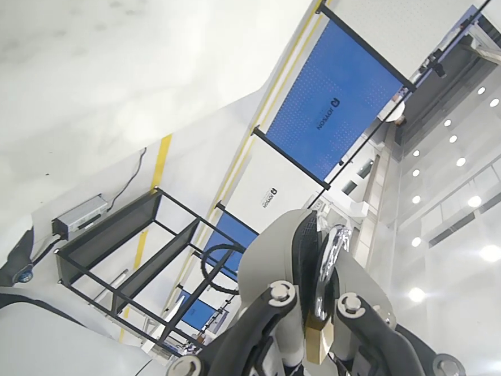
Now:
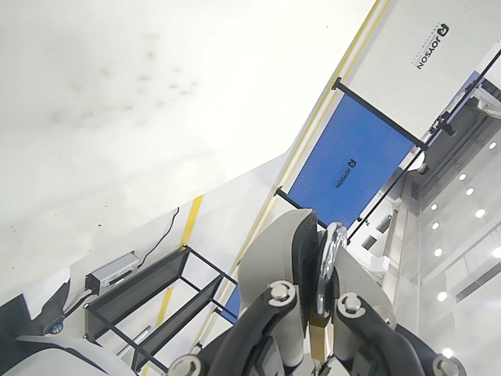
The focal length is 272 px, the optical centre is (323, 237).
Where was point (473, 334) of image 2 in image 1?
[441, 277]
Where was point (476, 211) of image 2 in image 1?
[457, 159]
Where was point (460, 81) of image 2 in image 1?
[456, 15]
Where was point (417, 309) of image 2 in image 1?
[391, 253]
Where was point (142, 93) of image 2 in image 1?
[77, 13]
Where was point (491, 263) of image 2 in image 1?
[465, 211]
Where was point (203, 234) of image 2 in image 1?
[176, 175]
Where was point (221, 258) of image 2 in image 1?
[197, 200]
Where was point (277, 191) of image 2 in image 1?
[254, 130]
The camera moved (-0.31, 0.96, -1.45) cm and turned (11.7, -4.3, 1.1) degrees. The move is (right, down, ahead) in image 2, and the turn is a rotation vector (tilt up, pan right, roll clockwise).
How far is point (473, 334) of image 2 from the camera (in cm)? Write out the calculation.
Match in image 1: (441, 277)
Lens distortion: small
Corrected for the turn = (441, 277) rotated by (-11.7, 4.3, -1.1) degrees = (475, 336)
Disparity in x = 475 - 473 = 2 px, too small to triangulate
Depth by eye: about 514.4 cm
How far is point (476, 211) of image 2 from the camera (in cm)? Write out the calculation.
Match in image 1: (457, 159)
Lens distortion: small
Corrected for the turn = (457, 159) rotated by (-11.7, 4.3, -1.1) degrees = (477, 212)
Disparity in x = 477 - 476 = 1 px, too small to triangulate
Depth by eye: about 653.2 cm
